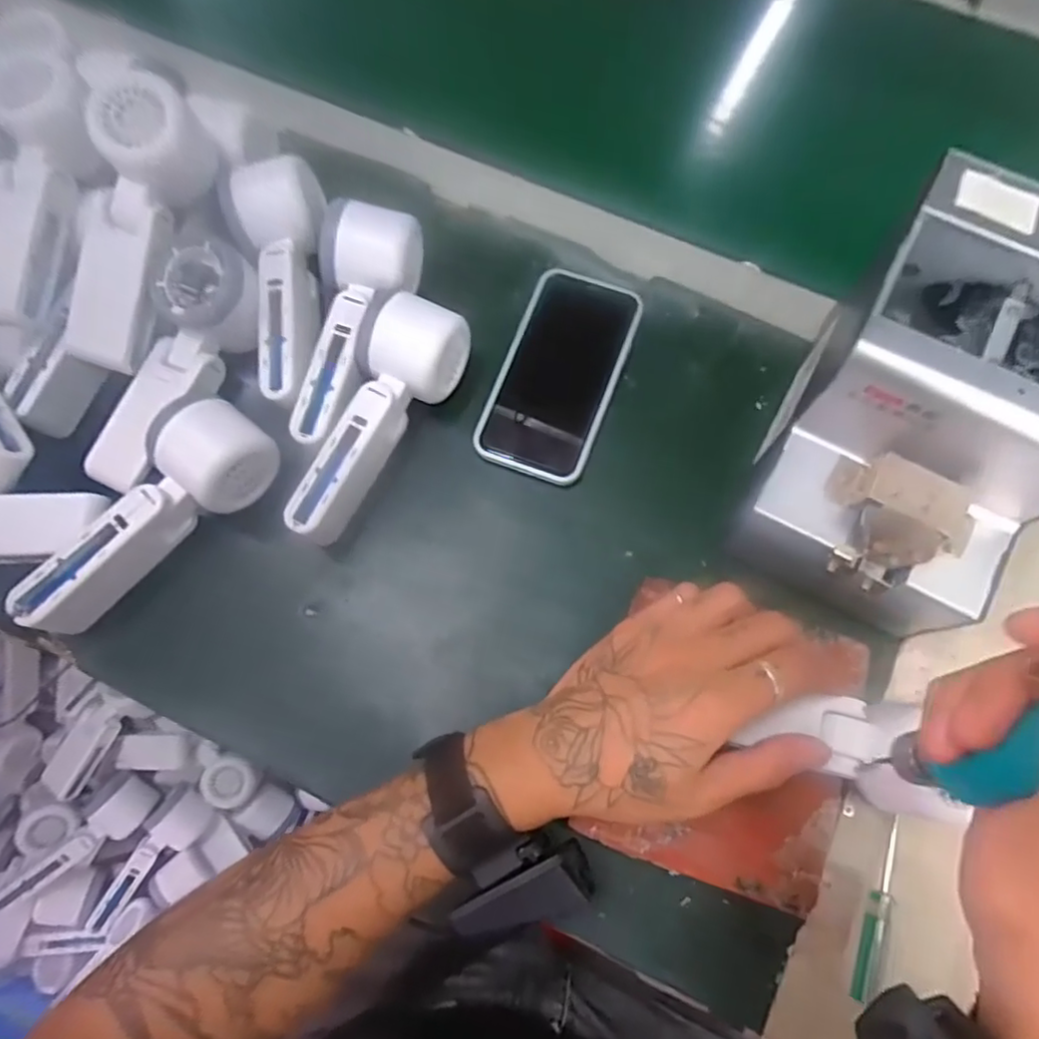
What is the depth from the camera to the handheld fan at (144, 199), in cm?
38.4
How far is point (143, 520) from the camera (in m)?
0.355
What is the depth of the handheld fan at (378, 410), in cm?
39.2
